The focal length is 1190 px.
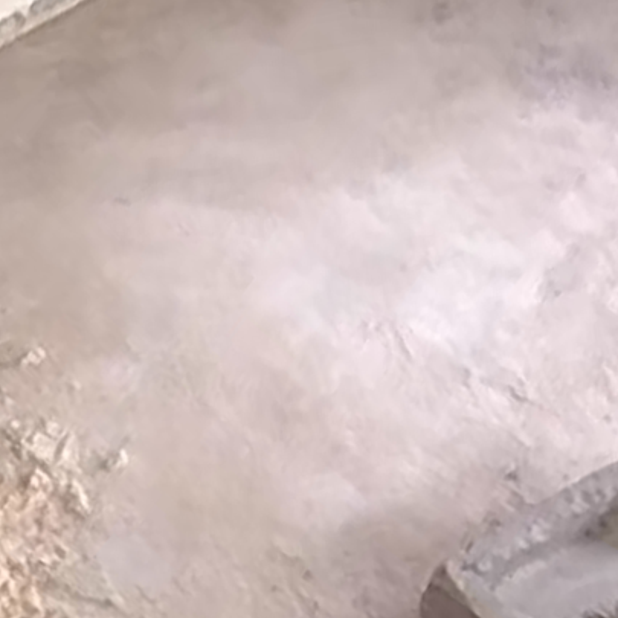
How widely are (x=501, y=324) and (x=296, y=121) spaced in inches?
12.99

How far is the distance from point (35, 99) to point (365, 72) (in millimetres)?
364

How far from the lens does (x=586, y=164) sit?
123.9cm

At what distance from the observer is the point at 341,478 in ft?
3.050

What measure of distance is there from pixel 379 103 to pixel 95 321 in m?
0.430

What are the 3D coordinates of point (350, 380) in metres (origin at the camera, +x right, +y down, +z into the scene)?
(0.035, 0.060, 0.999)

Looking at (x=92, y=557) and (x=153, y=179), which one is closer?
(x=92, y=557)

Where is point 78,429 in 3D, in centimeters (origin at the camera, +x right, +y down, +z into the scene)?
(-18.6, 9.7, 95.7)

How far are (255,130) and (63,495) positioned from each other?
1.591 feet

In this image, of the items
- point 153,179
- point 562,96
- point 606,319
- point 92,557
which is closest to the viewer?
point 92,557

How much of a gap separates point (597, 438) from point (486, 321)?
0.156 m

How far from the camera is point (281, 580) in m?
0.859

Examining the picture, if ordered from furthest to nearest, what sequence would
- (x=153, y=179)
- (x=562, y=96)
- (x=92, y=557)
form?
(x=562, y=96) → (x=153, y=179) → (x=92, y=557)

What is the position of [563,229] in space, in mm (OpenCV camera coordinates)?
(249, -77, 1164)

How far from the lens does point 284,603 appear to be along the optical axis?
2.774ft

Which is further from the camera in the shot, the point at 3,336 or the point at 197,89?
the point at 197,89

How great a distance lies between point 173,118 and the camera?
1.272 meters

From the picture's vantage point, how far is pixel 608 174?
1215mm

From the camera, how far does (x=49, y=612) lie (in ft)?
2.748

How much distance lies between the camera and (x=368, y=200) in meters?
1.153

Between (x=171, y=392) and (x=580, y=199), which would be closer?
(x=171, y=392)

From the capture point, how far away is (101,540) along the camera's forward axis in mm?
883

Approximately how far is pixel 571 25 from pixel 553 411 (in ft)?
2.162
